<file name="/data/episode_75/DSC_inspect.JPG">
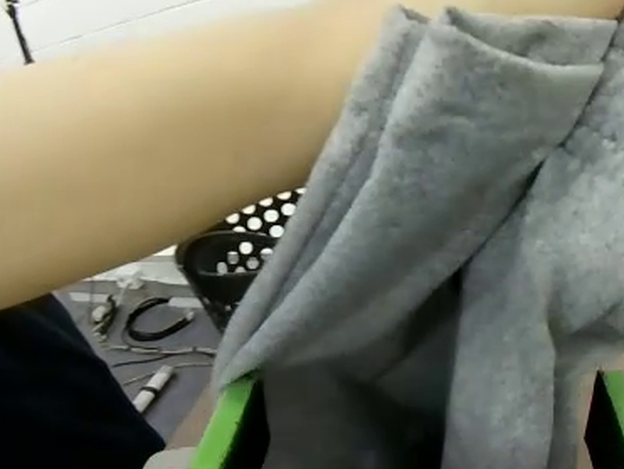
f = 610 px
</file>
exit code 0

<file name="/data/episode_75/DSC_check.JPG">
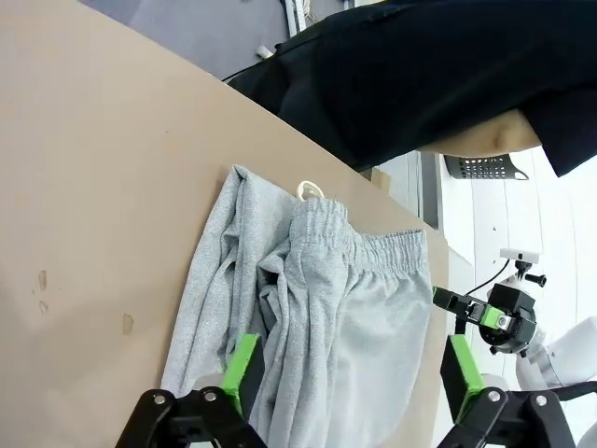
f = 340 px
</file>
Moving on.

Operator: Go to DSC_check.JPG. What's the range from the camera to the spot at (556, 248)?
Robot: 138.1 cm
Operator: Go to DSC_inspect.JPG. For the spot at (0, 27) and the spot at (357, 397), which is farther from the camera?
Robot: the spot at (0, 27)
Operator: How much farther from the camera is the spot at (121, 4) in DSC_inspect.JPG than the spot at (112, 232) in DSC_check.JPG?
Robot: 181.0 cm
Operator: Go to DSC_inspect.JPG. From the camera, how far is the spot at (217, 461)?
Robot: 10.4 cm
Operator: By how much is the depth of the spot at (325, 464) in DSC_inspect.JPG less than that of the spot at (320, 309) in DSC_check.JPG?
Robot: 10.3 cm
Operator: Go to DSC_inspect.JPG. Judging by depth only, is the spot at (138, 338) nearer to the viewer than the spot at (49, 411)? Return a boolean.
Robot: false
